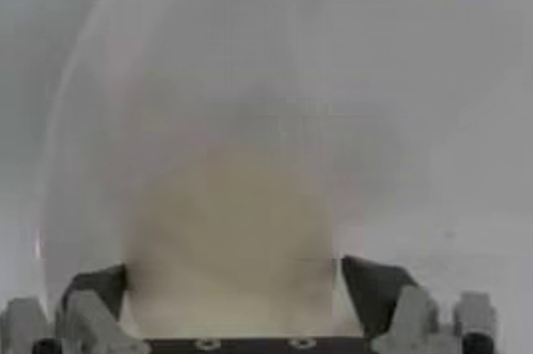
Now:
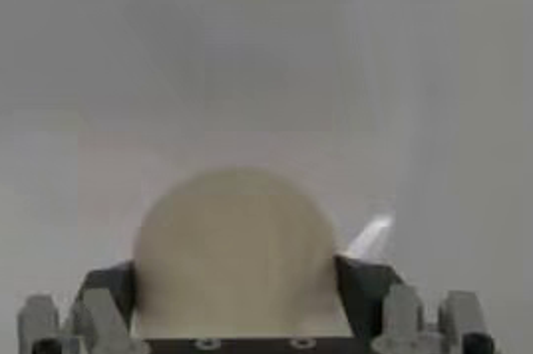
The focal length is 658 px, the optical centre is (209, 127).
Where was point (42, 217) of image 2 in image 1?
hidden
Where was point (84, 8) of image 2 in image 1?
[412, 115]
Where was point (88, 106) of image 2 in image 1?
[398, 227]
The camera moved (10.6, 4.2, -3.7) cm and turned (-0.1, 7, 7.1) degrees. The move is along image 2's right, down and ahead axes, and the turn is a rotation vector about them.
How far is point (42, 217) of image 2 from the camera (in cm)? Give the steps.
Match in image 1: hidden, so can't triangulate
Depth by eye ≈ 30.8 cm
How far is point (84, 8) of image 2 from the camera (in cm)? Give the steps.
Match in image 1: (412, 115)
Lens distortion: small
With the camera's turn undone = (412, 115) rotated by (0.1, -7, -7.1) degrees = (324, 95)
Shift in x = 324 - 84 = 240 px
Pixels from centre = 324 - 209 = 115 px
Depth = (focal length · move right - pixels from centre · move ahead) / shift = (658 · 10.6 - 115 · (-3.7)) / 240 = (6974.8 - (-425.5)) / 240 = 7400.3 / 240 = 30.8 cm
